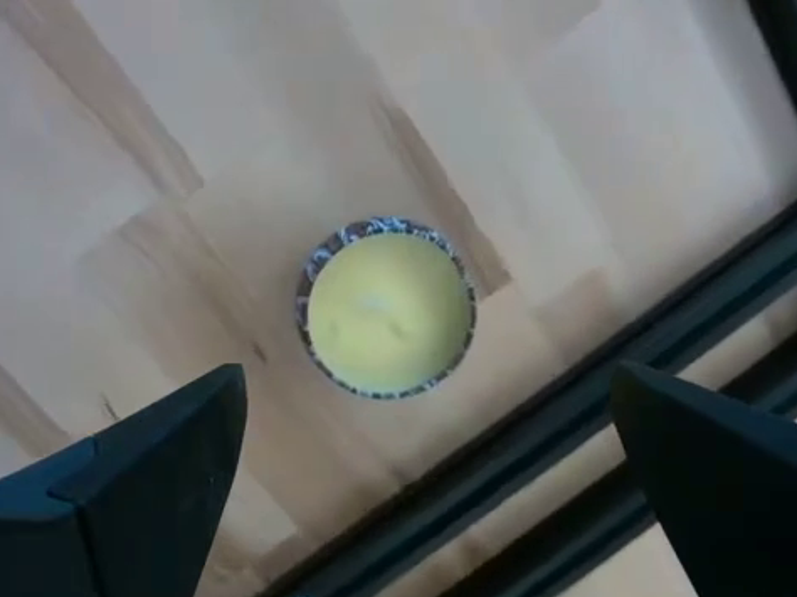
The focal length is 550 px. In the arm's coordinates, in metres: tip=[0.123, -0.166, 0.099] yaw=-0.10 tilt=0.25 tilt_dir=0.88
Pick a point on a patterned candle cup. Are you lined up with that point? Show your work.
Patterned candle cup: pixel (384, 291)
Spot straight below the gripper: (390, 322)
Gap right in the image ≈ -0.002 m
Gap up in the image ≈ 0.010 m
Image right, in the arm's axes = (cos(yaw), sin(yaw)) = (cos(-0.10), sin(-0.10)) = (0.995, -0.100)
Image up, in the arm's axes = (-sin(yaw), cos(yaw)) = (0.100, 0.995)
Move = gap right × image right + gap up × image up = -0.002 × (0.995, -0.100) + 0.010 × (0.100, 0.995) = (-0.001, 0.010) m
Goal = tip + move = (0.123, -0.166) + (-0.001, 0.010) = (0.122, -0.156) m
Distance to move = √((-0.001)² + 0.010²) = 0.010 m
Lined up (within 0.02 m)? 0.010 < 0.02, so yes
